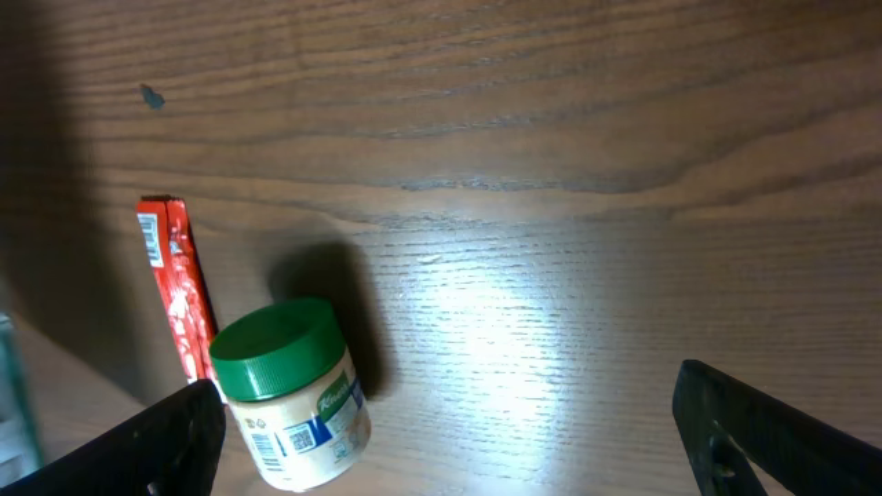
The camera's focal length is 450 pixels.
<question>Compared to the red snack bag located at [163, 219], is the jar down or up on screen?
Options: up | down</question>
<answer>down</answer>
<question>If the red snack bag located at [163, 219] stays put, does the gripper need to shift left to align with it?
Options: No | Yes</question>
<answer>Yes</answer>
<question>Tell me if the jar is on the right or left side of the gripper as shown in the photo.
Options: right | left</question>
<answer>left</answer>
